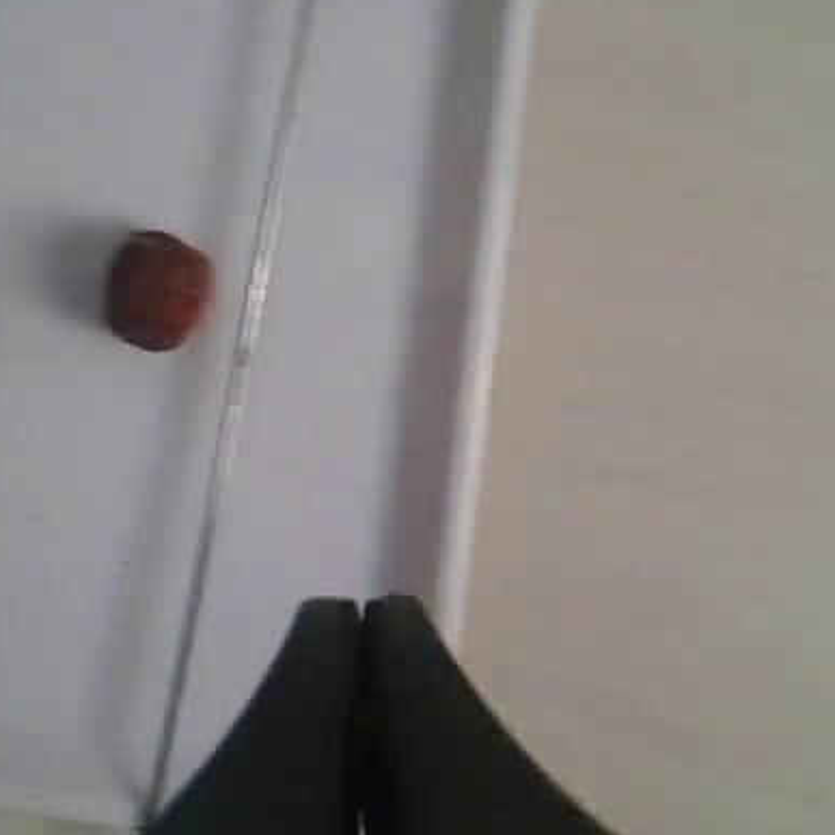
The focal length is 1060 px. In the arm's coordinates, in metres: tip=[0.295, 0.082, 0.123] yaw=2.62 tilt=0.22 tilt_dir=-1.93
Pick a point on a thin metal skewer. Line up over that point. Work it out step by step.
Thin metal skewer: at (283, 137)
Spot straight below the gripper: (369, 443)
Gap right in the picture: about -0.022 m
Gap up in the picture: about 0.072 m
Picture right, in the arm's axes = (cos(yaw), sin(yaw)) = (cos(2.62), sin(2.62)) = (-0.867, 0.498)
Picture up, in the arm's axes = (-sin(yaw), cos(yaw)) = (-0.498, -0.867)
Move = gap right * picture right + gap up * picture up = -0.022 * (-0.867, 0.498) + 0.072 * (-0.498, -0.867) = (-0.017, -0.073) m
Goal = tip + move = (0.295, 0.082) + (-0.017, -0.073) = (0.278, 0.009) m
Distance to move = sqrt((-0.017)^2 + (-0.073)^2) = 0.075 m
Lined up before the move (within 0.02 m)? 0.075 >= 0.02, so no
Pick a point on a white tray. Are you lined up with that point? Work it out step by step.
White tray: at (11, 83)
Spot straight below the gripper: (369, 443)
Gap right in the picture: about -0.085 m
Gap up in the picture: about 0.082 m
Picture right, in the arm's axes = (cos(yaw), sin(yaw)) = (cos(2.62), sin(2.62)) = (-0.867, 0.498)
Picture up, in the arm's axes = (-sin(yaw), cos(yaw)) = (-0.498, -0.867)
Move = gap right * picture right + gap up * picture up = -0.085 * (-0.867, 0.498) + 0.082 * (-0.498, -0.867) = (0.033, -0.113) m
Goal = tip + move = (0.295, 0.082) + (0.033, -0.113) = (0.328, -0.031) m
Distance to move = sqrt(0.033^2 + (-0.113)^2) = 0.118 m
Lined up (within 0.02 m)? 0.118 >= 0.02, so no
